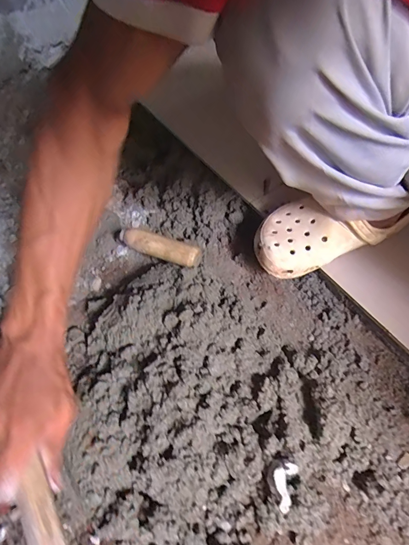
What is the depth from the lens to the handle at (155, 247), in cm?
52.6
